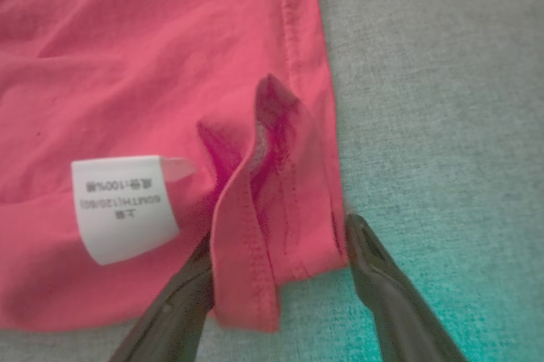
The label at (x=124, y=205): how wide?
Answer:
2.5 centimeters
